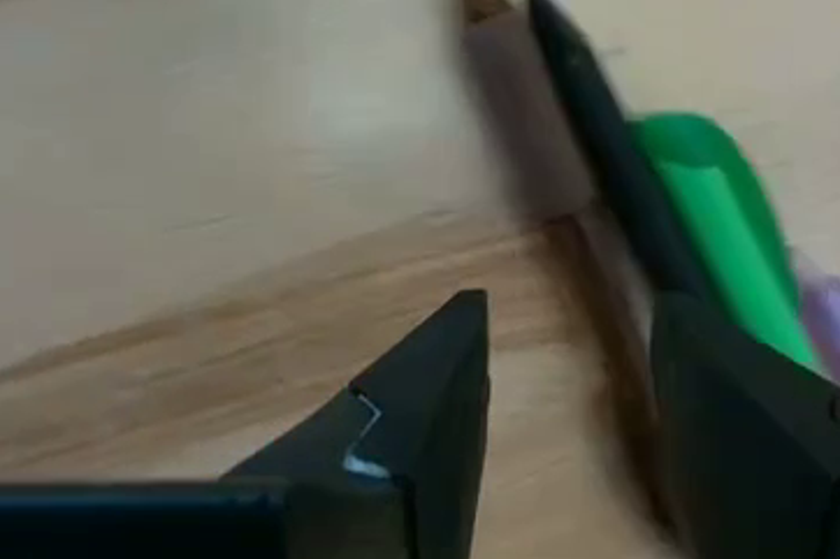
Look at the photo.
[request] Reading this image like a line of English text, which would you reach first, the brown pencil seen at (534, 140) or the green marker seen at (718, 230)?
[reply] The brown pencil.
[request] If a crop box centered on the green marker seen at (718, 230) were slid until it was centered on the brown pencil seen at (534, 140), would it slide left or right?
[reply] Left.
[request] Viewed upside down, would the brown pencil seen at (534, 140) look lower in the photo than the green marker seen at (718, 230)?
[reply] Yes.
